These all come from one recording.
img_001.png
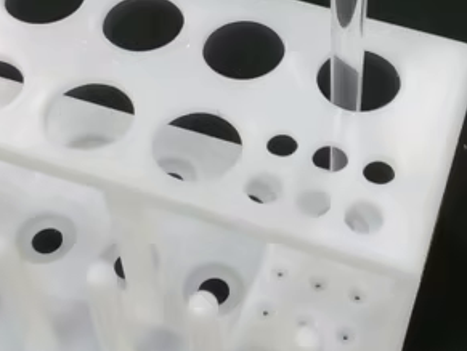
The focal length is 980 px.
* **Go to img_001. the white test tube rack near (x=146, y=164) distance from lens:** 23.5 cm.
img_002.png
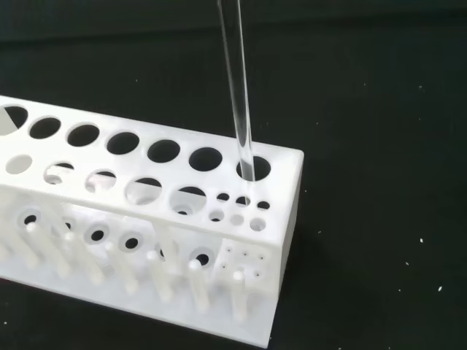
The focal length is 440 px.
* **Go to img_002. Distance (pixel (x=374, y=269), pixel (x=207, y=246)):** 12.4 cm.
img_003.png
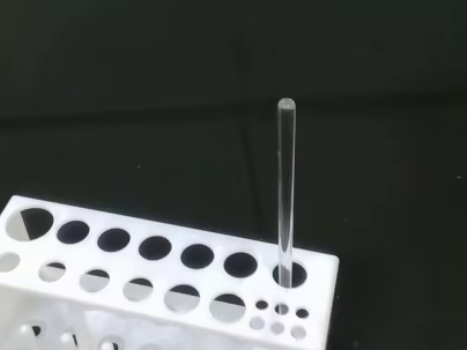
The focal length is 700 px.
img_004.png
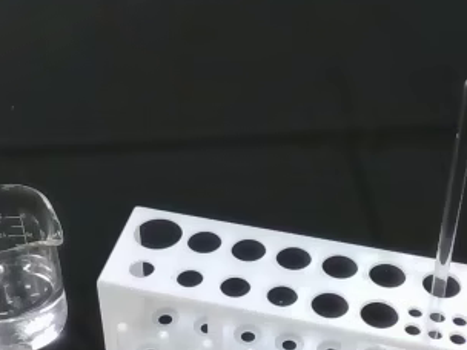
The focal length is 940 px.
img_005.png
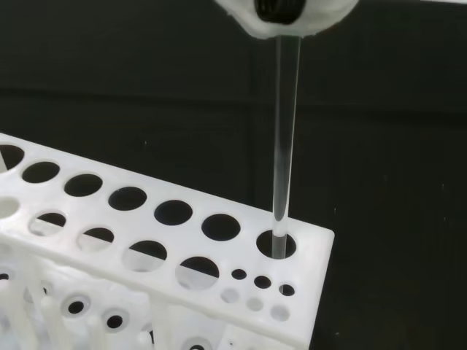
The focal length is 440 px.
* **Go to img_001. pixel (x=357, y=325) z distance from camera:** 29.0 cm.
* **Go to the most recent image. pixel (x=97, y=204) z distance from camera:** 24.9 cm.
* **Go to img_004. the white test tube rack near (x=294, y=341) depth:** 54.7 cm.
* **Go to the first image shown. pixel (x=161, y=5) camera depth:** 27.1 cm.
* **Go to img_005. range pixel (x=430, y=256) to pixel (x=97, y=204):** 25.5 cm.
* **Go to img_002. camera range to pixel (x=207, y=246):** 33.6 cm.
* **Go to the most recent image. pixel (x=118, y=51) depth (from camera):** 55.5 cm.
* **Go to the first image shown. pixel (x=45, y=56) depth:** 25.4 cm.
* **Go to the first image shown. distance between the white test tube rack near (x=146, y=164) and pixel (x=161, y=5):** 5.7 cm.
